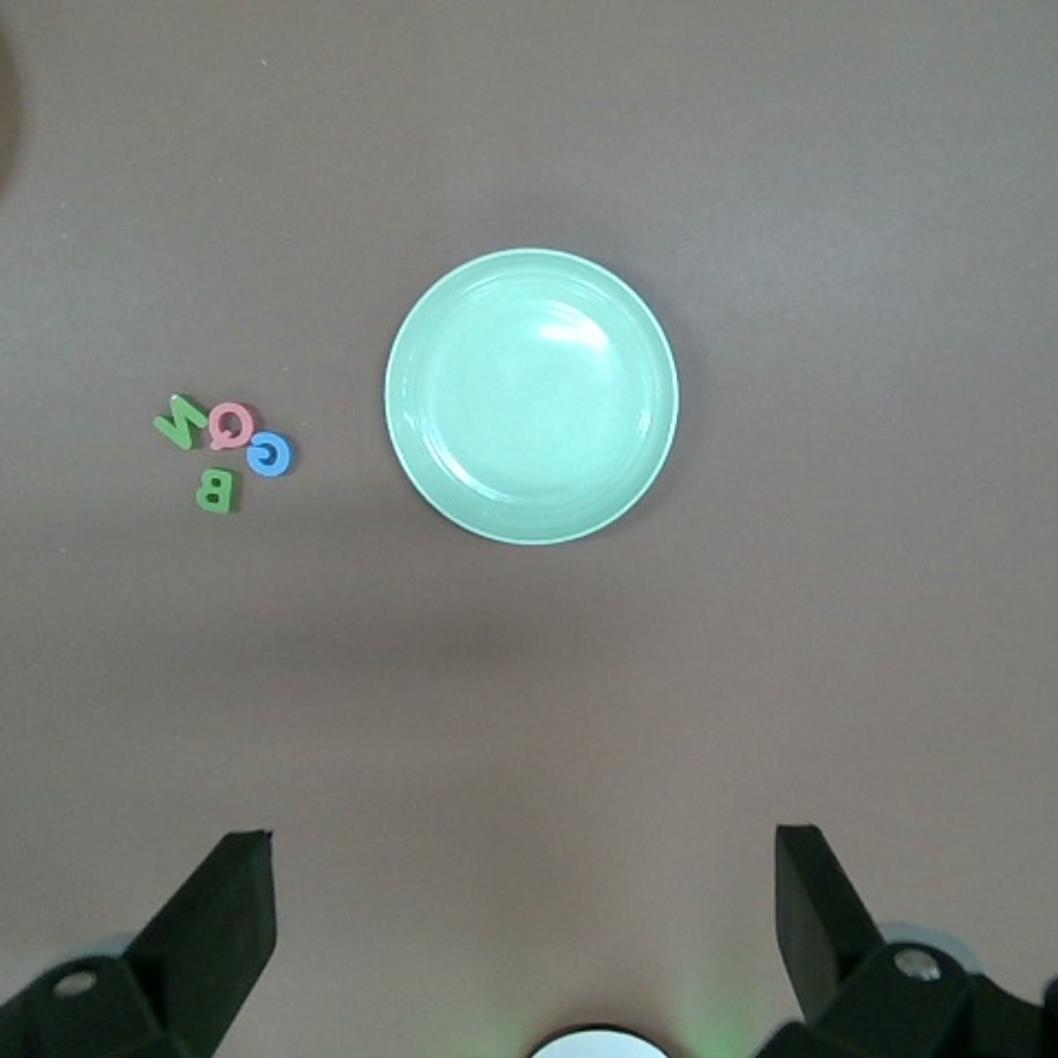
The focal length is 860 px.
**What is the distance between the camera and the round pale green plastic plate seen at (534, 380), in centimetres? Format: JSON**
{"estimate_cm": 59.5}

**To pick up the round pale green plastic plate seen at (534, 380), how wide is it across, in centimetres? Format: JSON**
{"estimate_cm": 19.7}

